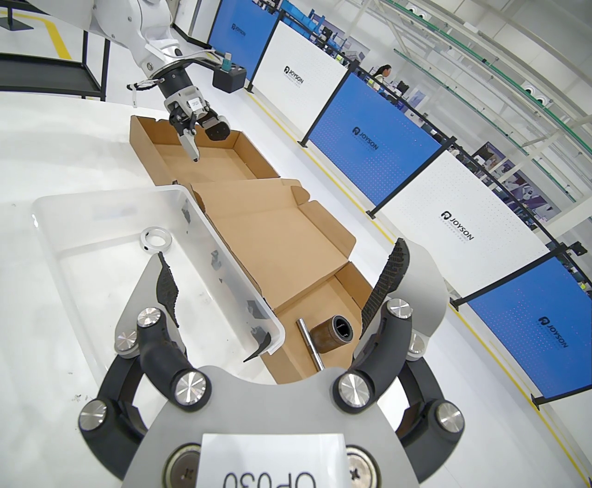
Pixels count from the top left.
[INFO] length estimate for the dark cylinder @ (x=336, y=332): 7.6 centimetres
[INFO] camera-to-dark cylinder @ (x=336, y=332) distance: 38.4 centimetres
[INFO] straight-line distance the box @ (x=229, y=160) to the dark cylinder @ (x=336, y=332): 55.4 centimetres
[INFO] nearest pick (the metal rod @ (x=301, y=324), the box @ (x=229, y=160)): The metal rod
